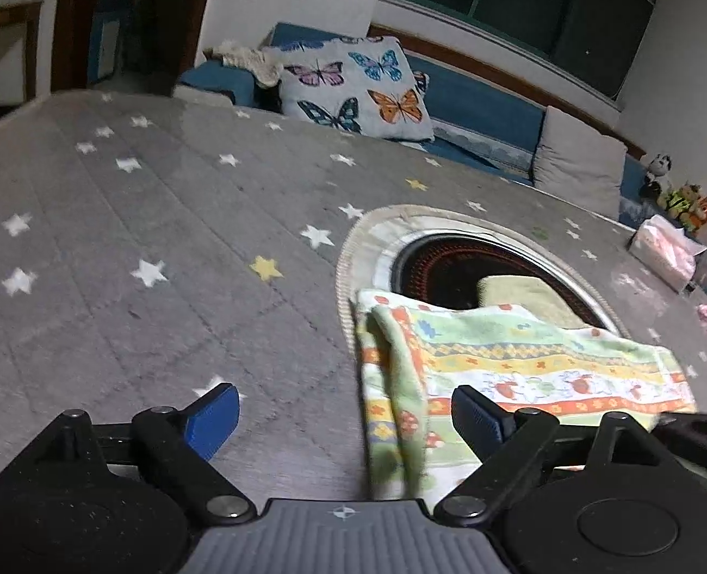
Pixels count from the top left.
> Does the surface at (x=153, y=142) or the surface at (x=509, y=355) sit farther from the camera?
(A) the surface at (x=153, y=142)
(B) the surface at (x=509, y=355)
(A)
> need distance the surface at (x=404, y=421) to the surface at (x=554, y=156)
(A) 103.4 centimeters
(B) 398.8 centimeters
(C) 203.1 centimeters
(C)
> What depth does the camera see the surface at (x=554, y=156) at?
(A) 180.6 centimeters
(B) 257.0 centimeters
(A)
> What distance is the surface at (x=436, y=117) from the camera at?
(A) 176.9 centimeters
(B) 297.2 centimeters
(A)
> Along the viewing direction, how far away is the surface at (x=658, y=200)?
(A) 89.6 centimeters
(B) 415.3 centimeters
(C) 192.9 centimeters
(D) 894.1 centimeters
(C)
